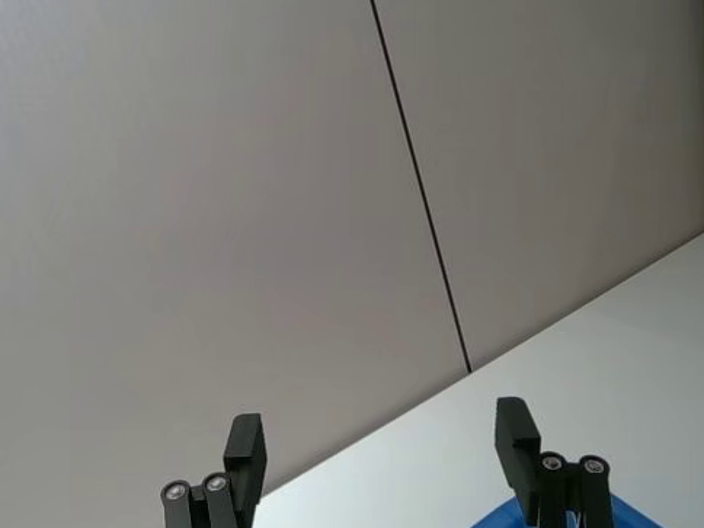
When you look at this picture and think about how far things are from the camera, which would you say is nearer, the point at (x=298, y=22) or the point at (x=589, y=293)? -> The point at (x=298, y=22).
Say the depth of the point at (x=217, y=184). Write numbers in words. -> Eighteen inches.
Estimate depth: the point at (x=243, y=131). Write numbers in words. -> Eighteen inches.
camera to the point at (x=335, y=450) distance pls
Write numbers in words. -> Twenty-two inches.
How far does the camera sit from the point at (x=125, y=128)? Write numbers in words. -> Seventeen inches.
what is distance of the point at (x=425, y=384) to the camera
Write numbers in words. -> Twenty-four inches.
